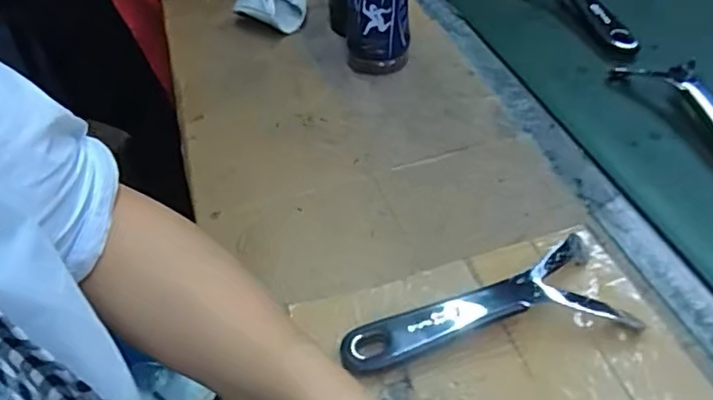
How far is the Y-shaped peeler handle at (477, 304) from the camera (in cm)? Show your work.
Edges: (341, 363), (636, 317)
Physical size ≈ 20.5 cm
Apparent size = √((636 - 341)² + (363 - 317)²) = 299 px
Focal length ≈ 620 px
Distance = focal length × physical size / apparent size = 620 × 20.5 / 299 = 42.5 cm
